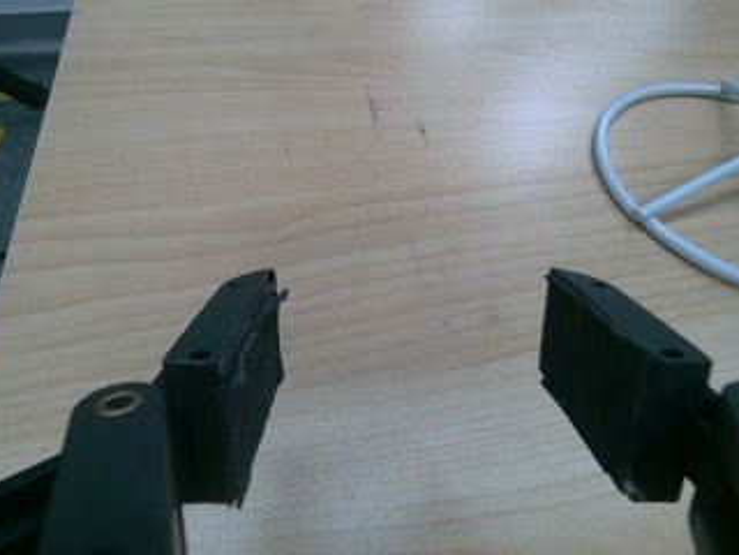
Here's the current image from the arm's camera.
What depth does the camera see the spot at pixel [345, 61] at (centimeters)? roughly 26.0 cm
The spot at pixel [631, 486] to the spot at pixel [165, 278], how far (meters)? roughly 0.152 m
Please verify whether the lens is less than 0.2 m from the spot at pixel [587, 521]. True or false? true
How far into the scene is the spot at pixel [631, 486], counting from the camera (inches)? roughly 3.0 in
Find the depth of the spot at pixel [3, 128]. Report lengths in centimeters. roughly 118.9 cm
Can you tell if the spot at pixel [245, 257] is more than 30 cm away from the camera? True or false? false
